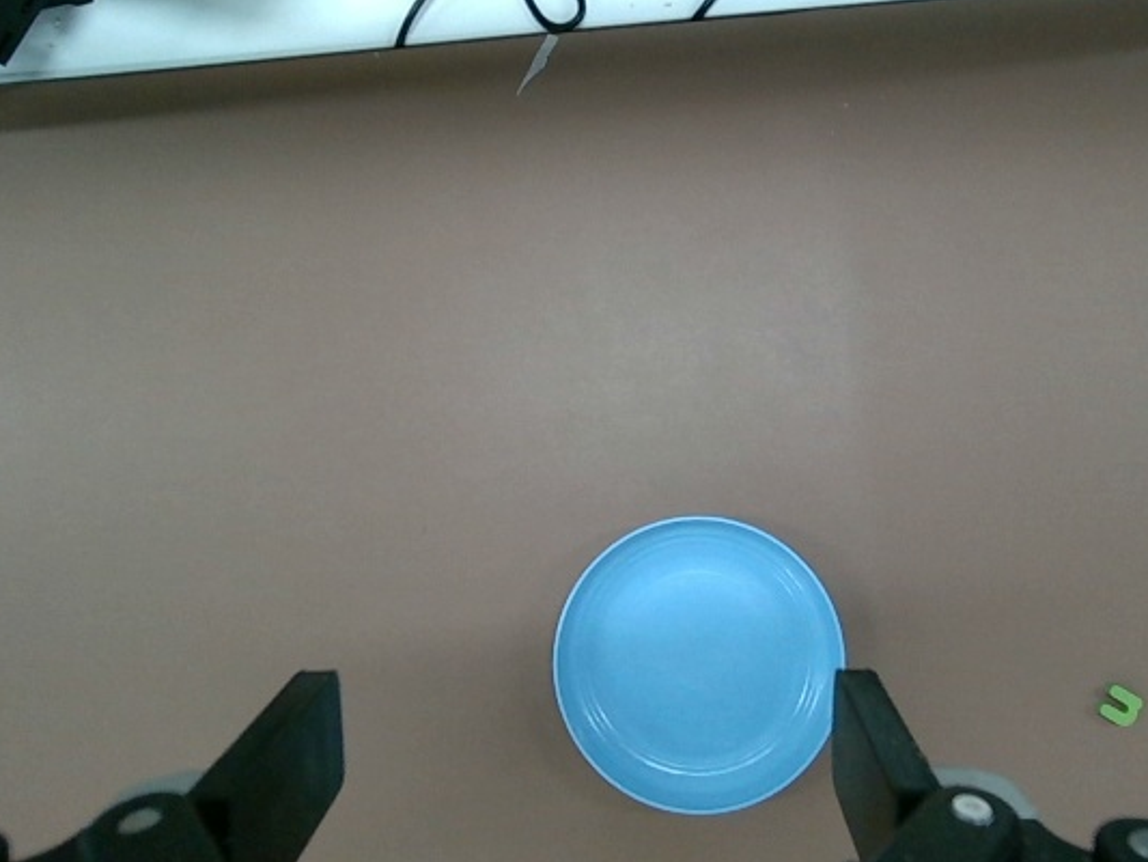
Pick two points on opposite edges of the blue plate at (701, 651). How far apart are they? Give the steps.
Actual size ~ 19.9 cm
Opposite edges: (665, 809), (727, 521)
Size in pixels = sqrt((727 - 665)**2 + (809 - 521)**2) = 295 px
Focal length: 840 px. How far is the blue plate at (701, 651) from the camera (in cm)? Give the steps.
Depth = focal length * actual size / size in pixels = 840 * 19.9 / 295 = 56.7 cm
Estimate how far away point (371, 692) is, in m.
0.591
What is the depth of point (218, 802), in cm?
11.4
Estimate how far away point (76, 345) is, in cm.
62.2
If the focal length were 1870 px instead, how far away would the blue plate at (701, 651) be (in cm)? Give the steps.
Depth = focal length * actual size / size in pixels = 1870 * 19.9 / 295 = 126.1 cm
